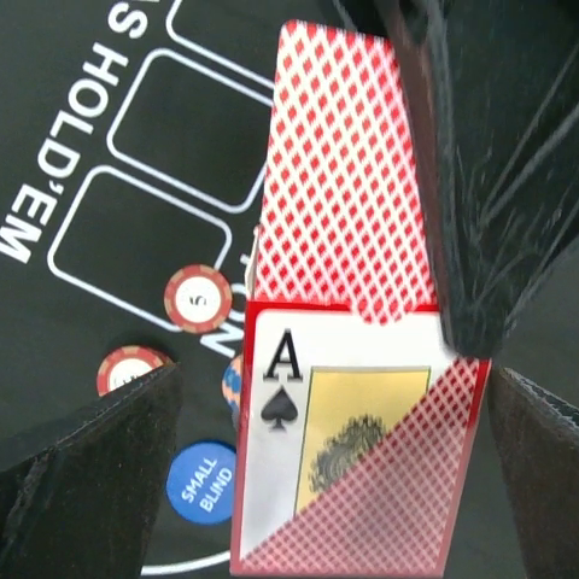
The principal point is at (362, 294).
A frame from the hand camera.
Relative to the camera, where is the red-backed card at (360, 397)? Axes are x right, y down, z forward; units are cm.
(-0.1, 2.6, 12.9)
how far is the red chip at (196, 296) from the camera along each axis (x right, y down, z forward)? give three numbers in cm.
(-9.9, 0.1, 30.6)
